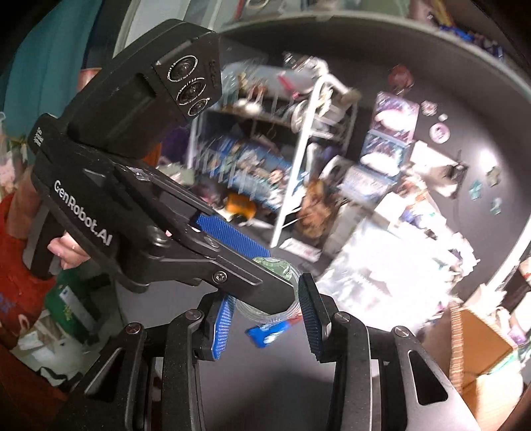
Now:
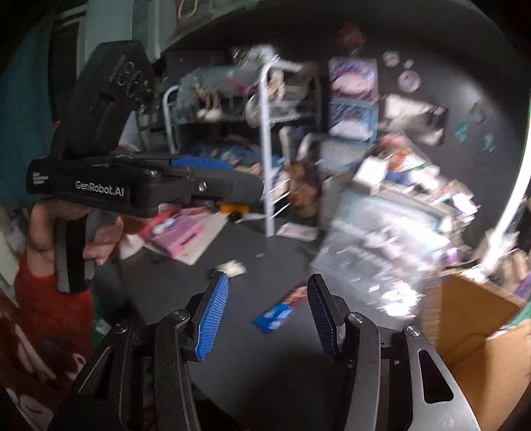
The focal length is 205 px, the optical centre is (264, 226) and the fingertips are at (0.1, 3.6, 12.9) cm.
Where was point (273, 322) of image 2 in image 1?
[268, 336]
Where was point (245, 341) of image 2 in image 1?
[239, 352]
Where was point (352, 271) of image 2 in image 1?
[352, 298]
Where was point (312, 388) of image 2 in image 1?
[301, 409]
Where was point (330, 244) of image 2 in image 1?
[336, 268]
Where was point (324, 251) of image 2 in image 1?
[328, 273]
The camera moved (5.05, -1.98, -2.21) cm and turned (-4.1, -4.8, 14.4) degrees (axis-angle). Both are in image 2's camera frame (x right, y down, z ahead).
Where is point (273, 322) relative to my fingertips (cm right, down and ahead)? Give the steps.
In image 1: (268, 336)
Lens distortion: too large to triangulate
Estimated depth ≈ 28.2 cm
Right of the camera ≈ 1.2 cm
Down from the camera ≈ 14.5 cm
Offset = (right, down, depth) - fingertips = (1.2, 14.5, 28.2) - (0.1, 3.6, 12.9) = (1.1, 10.9, 15.3) cm
If I closed now, would that point be between the fingertips? no
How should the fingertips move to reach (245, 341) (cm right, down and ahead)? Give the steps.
In image 1: (239, 352)
Lens distortion: too large to triangulate
Estimated depth ≈ 26.8 cm
Right of the camera ≈ -2.8 cm
Down from the camera ≈ 17.2 cm
Offset = (right, down, depth) - fingertips = (-2.8, 17.2, 26.8) - (0.1, 3.6, 12.9) = (-2.9, 13.6, 13.9) cm
If I closed now, would that point be between the fingertips? no
